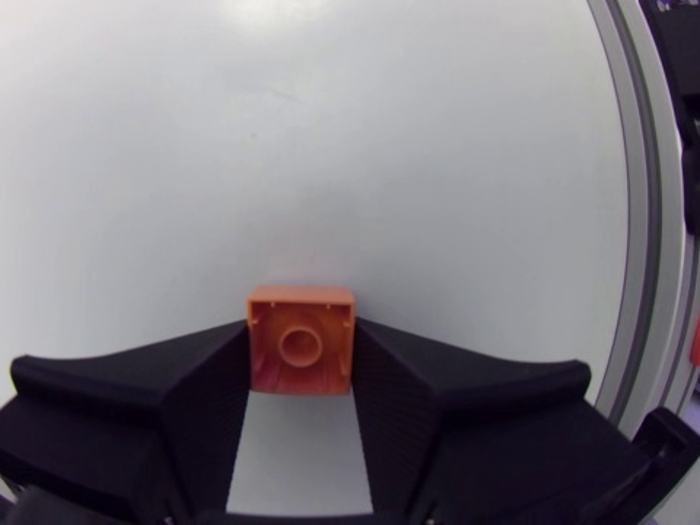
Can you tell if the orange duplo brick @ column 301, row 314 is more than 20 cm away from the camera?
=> Nope.
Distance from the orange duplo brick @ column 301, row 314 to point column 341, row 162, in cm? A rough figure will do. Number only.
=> 5
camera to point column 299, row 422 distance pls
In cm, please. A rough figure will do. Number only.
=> 12
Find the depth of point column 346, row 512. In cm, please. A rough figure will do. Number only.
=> 14
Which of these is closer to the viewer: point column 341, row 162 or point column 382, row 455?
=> point column 382, row 455
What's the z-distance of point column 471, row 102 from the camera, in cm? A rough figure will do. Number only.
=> 11
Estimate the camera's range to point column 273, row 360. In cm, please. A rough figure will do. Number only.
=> 10
